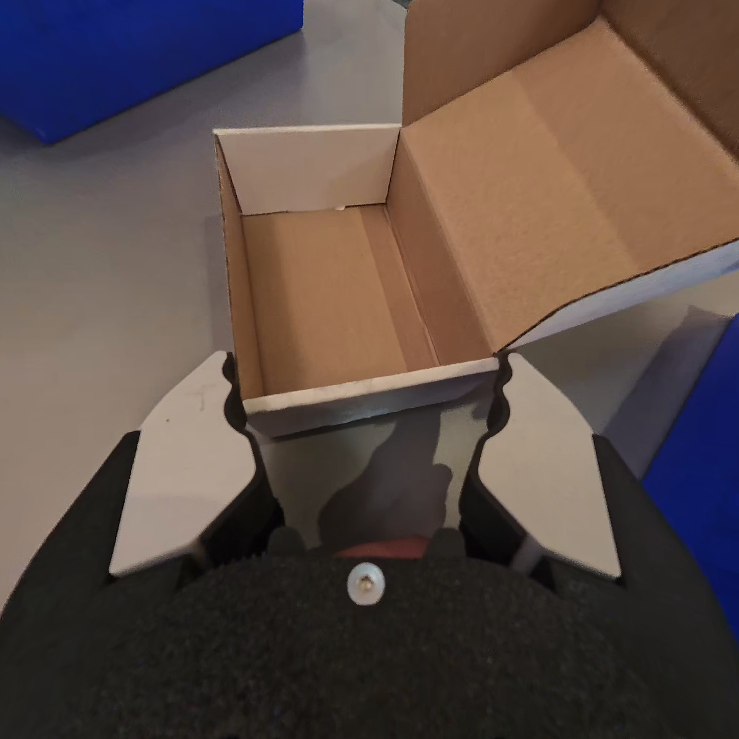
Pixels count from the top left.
Between the grey worktop near 100,259 and the spot at 373,552, which is nearer the lens?
=> spot at 373,552
Between the spot at 203,269 and the spot at 456,395, which is nearer the lens?
=> spot at 456,395
depth from camera for the spot at 544,53
In millimetres, please. Number only.
=> 154
